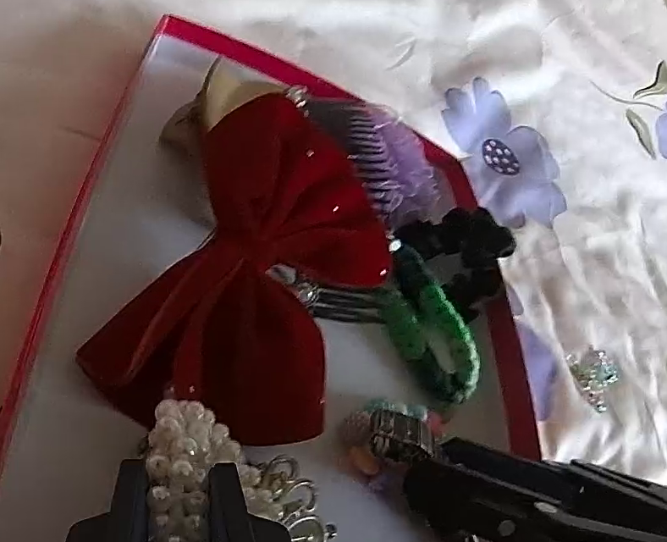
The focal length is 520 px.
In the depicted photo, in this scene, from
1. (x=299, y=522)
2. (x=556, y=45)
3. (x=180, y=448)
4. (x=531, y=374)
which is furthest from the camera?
(x=556, y=45)

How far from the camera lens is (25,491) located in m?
0.106

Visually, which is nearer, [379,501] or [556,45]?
[379,501]

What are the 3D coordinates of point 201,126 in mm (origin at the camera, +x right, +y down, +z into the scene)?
(-52, -61, 208)

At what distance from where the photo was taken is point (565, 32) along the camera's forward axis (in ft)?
1.747

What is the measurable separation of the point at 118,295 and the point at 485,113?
0.404 meters

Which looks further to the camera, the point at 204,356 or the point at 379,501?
the point at 379,501

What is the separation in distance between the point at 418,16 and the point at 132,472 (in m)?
0.460

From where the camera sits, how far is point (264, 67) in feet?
0.947

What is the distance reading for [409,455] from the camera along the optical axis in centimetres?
17.7

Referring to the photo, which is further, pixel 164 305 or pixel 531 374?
pixel 531 374

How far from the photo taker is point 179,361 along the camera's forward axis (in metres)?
0.143

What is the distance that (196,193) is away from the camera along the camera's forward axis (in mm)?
215

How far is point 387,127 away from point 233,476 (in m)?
0.232

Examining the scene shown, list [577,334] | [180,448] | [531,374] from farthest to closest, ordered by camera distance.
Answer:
[577,334], [531,374], [180,448]

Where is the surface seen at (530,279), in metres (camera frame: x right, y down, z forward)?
(0.153, 0.002, 0.381)

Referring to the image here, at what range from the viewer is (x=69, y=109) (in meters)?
0.204

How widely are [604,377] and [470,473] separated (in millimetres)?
258

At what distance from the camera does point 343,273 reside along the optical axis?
0.621 feet

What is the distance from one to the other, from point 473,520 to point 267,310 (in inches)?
3.81

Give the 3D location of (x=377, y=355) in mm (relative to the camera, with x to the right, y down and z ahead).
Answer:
(19, 35, 221)

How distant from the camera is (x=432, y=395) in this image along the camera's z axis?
22.6 cm

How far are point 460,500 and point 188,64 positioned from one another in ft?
0.821
